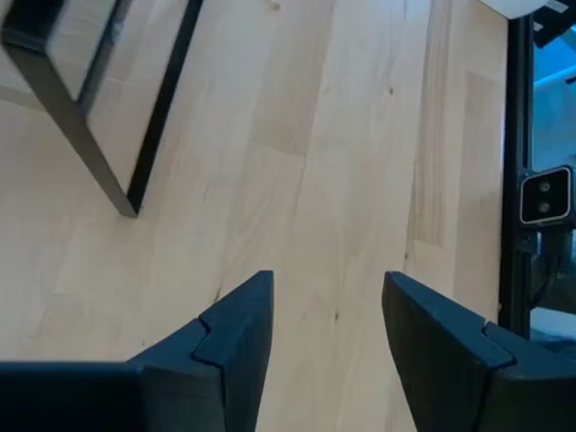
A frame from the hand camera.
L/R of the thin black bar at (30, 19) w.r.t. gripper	Left
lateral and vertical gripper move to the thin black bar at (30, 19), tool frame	Left: 7.3 centimetres; up: 6.9 centimetres
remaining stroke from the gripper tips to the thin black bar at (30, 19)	0.6 centimetres
